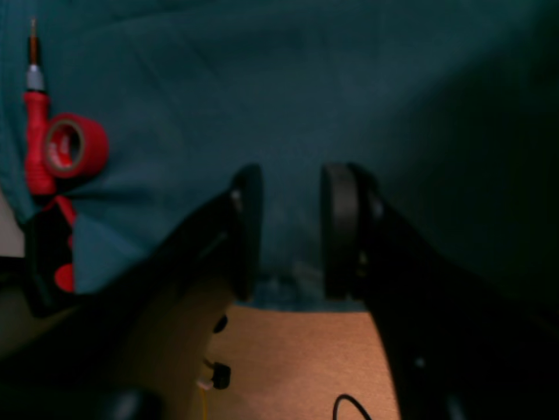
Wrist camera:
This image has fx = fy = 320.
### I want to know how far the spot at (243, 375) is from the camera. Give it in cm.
114.0

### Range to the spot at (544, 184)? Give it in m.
0.139

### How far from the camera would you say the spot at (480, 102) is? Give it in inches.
5.8

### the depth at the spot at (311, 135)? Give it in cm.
18.3

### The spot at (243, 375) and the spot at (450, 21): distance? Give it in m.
1.224

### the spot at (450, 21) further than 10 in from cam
No

